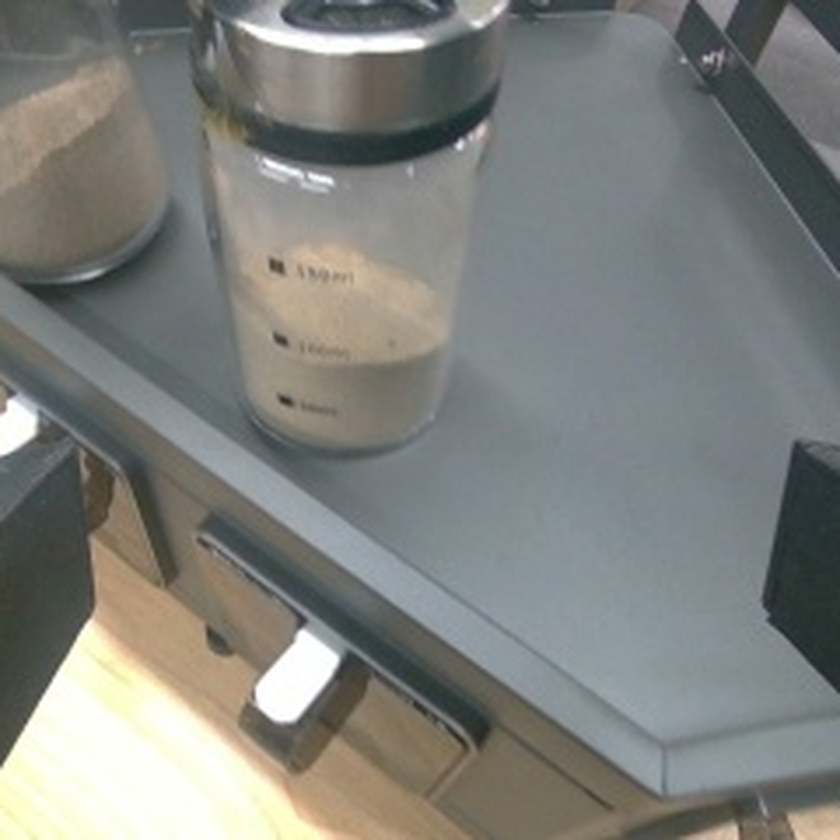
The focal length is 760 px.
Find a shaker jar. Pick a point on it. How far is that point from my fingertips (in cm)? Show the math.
Where the fingertips would meet: at (422, 465), depth ≈ 11.2 cm
Shaker jar: at (344, 85), depth ≈ 11.5 cm
Ahead = object depth − fingertip depth = 11.5 − 11.2 = 0.3 cm
Right of the fingertips ≈ -1.1 cm
Down from the fingertips ≈ -5.7 cm
Total distance = √(ahead² + right² + down²) = √(0.3² + (-1.1)² + (-5.7)²) = 5.8 cm
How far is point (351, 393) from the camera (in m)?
0.169
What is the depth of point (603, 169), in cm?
25.7
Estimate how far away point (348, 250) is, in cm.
13.8
